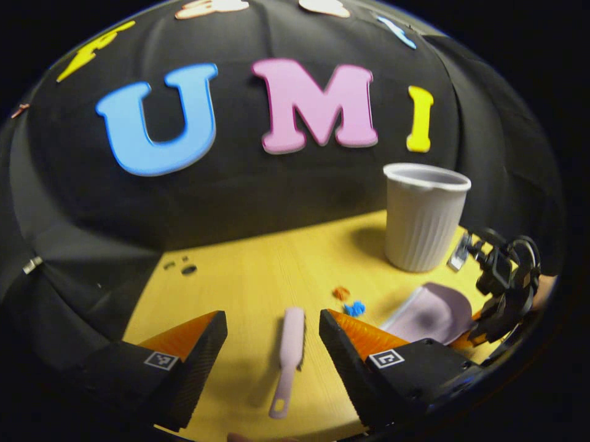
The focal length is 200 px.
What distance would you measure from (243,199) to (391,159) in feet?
1.543

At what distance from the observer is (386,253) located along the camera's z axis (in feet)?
1.539

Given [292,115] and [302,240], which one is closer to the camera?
[292,115]

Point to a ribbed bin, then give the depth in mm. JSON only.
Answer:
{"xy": [423, 218], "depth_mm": 332}

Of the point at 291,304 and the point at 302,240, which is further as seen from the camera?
the point at 302,240

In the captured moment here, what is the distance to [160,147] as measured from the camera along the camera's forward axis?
32.8cm

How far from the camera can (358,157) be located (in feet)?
1.661

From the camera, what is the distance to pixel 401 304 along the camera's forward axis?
32.2cm

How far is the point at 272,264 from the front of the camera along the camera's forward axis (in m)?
0.504

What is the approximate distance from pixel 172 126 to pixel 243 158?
0.616 feet

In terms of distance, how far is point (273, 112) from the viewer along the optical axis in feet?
1.244

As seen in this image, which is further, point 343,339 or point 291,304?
point 291,304

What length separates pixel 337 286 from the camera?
40.1 cm

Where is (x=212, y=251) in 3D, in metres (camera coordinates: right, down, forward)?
(-0.263, 0.112, 0.582)

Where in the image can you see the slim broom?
(289, 350)

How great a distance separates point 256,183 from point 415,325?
0.504m

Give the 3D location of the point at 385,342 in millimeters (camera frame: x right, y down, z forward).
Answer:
(55, 77, 83)

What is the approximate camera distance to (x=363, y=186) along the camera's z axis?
1.867ft

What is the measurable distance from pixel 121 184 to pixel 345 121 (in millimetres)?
598
